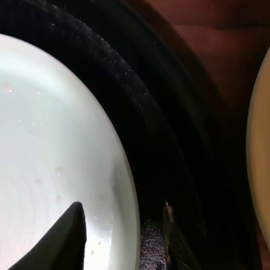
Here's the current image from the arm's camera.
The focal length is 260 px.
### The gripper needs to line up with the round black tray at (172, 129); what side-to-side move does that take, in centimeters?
2.6cm to the right.

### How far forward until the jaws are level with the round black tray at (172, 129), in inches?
Approximately 1.3in.

